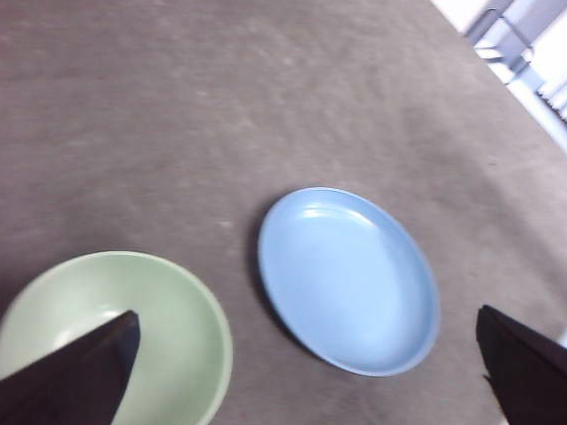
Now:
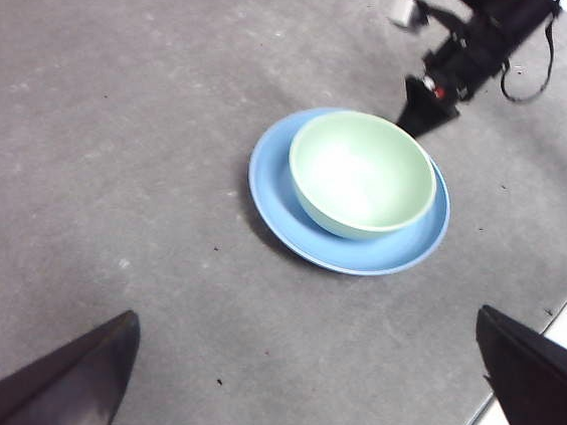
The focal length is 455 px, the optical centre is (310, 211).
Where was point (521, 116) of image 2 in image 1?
[489, 205]
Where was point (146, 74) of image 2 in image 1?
[148, 65]
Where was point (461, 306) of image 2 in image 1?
[429, 390]
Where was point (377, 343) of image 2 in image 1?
[352, 419]
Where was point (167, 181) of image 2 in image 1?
[157, 194]
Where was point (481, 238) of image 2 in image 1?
[450, 321]
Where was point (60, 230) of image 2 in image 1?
[27, 227]
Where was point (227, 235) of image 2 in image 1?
[215, 271]
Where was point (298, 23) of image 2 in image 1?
[306, 55]
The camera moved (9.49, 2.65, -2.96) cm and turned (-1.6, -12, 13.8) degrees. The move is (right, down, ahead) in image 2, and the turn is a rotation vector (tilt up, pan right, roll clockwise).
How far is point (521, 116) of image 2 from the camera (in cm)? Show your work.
Same point in image 1: (489, 205)
Lens distortion: small
Without the rotation = (489, 205) rotated by (1.6, 12, -13.8) degrees = (601, 131)
Shift in x = 601 - 521 = 80 px
Pixels from centre = 601 - 310 = 291 px
Depth = (focal length * move right - pixels from centre * move ahead) / shift = (455 * 9.49 - 291 * (-2.96)) / 80 = (4317.95 - (-861.36)) / 80 = 5179.31 / 80 = 64.7 cm
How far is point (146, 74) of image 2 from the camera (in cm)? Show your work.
Same point in image 1: (148, 65)
Lens distortion: small
Without the rotation = (148, 65) rotated by (1.6, 12, -13.8) degrees = (218, 90)
Shift in x = 218 - 146 = 72 px
Pixels from centre = 218 - 310 = -92 px
Depth = (focal length * move right - pixels from centre * move ahead) / shift = (455 * 9.49 - (-92) * (-2.96)) / 72 = (4317.95 - 272.32) / 72 = 4045.63 / 72 = 56.2 cm
